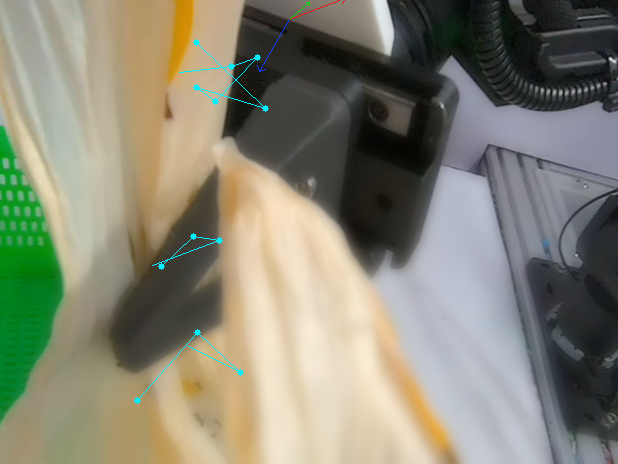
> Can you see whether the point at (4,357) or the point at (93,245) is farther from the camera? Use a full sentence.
Comparing the point at (93,245) and the point at (4,357), the more distant object is the point at (4,357).
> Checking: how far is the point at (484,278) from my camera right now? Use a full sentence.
The point at (484,278) lies at roughly 583mm from the camera.
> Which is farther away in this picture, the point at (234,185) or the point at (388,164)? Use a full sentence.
Between the point at (234,185) and the point at (388,164), the greater distance from the camera belongs to the point at (388,164).
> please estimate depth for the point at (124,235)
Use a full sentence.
Seen from the camera, the point at (124,235) lies at a depth of 123mm.
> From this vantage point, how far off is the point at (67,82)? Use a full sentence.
In this image, the depth of the point at (67,82) is roughly 98mm.
